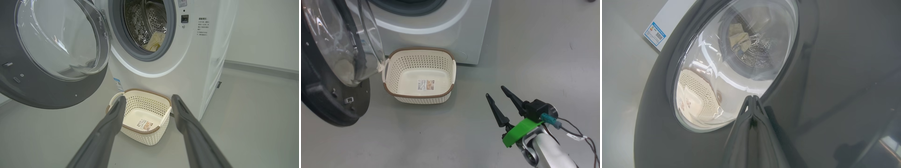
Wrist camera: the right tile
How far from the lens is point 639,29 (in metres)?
0.484

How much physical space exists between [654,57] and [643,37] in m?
0.099

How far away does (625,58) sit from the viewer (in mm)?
419

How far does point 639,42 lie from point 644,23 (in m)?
0.115

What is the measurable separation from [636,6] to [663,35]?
252mm

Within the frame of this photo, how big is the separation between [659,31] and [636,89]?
0.247 meters

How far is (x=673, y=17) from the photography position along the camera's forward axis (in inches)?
15.44

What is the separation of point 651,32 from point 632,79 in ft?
0.687

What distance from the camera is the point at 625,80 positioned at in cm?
40.3

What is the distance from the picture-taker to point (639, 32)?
18.87 inches

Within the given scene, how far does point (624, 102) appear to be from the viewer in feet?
1.268

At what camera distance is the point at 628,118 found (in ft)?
1.258

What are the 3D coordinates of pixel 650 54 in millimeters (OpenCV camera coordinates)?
(-459, -126, 499)

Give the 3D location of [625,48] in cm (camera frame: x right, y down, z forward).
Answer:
(-50.3, -13.3, 42.6)

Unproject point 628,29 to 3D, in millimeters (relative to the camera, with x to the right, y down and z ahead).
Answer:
(-520, -221, 447)

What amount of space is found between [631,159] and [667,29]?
47.8 cm

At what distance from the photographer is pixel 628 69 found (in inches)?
16.50

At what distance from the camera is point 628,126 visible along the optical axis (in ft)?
1.238
